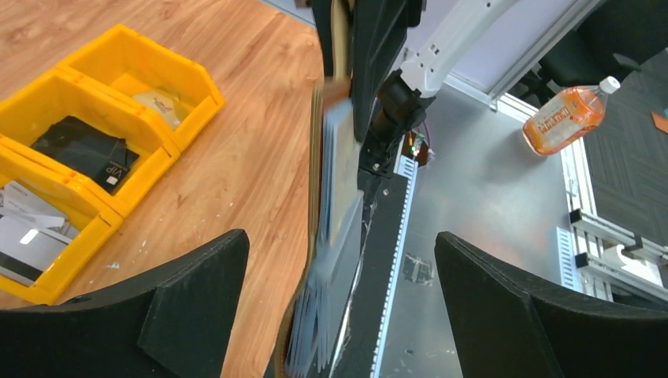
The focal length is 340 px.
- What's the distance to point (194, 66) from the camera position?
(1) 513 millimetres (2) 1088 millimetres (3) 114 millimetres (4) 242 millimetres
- 1
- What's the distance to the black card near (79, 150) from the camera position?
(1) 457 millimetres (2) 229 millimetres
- 1
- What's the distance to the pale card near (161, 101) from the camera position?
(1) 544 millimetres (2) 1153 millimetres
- 1
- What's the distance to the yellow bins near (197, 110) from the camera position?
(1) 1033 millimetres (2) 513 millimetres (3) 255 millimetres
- 2
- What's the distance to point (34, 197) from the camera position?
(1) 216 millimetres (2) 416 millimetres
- 2
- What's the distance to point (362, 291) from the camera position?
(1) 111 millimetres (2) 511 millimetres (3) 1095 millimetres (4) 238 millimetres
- 2
